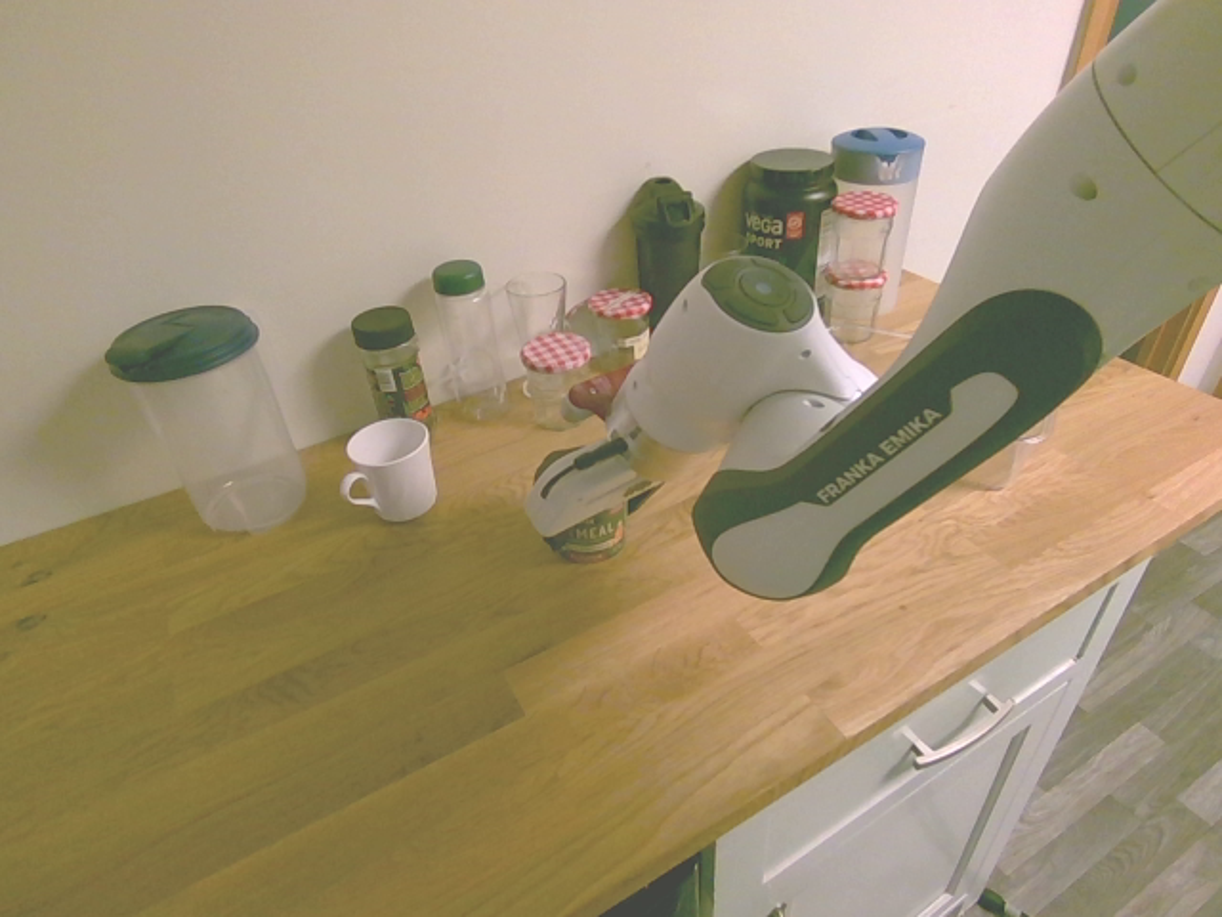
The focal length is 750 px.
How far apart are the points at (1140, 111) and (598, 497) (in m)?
0.410
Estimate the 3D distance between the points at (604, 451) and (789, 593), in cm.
17.6
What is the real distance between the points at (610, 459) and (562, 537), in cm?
13.7
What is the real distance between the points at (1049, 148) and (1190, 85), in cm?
5.3
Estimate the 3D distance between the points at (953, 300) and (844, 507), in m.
0.118
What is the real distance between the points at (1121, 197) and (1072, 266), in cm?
2.9
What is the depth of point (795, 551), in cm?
42.3
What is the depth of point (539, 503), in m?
0.586
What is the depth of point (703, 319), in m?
0.458
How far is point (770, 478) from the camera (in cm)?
41.1
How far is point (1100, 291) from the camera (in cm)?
30.7
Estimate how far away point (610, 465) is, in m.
0.571
